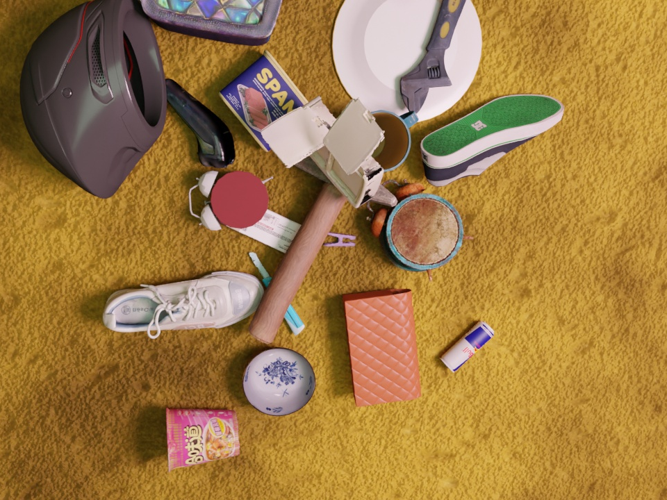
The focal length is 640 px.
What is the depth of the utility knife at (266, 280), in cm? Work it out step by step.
Edges: (250, 252), (300, 332)
Actual span parallel to the image plane ≈ 14.9 cm
Apparent span = √((300 - 250)² + (332 - 252)²) = 94 px
Depth = focal length · actual span / apparent span = 640 · 14.9 / 94 = 101.4 cm
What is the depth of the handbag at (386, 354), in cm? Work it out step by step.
Edges: (376, 290), (389, 402)
Actual span parallel to the image plane ≈ 17.8 cm
Apparent span = √((389 - 376)² + (402 - 290)²) = 113 px
Depth = focal length · actual span / apparent span = 640 · 17.8 / 113 = 100.8 cm
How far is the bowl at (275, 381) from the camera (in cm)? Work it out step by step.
Edges: (243, 381), (315, 381)
Actual span parallel to the image plane ≈ 11.5 cm
Apparent span = 315 - 243 = 72 px
Depth = focal length · actual span / apparent span = 640 · 11.5 / 72 = 102.2 cm
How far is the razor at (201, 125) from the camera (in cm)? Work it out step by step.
Edges: (170, 78), (219, 168)
Actual span parallel to the image plane ≈ 14.9 cm
Apparent span = √((219 - 170)² + (168 - 78)²) = 102 px
Depth = focal length · actual span / apparent span = 640 · 14.9 / 102 = 93.5 cm
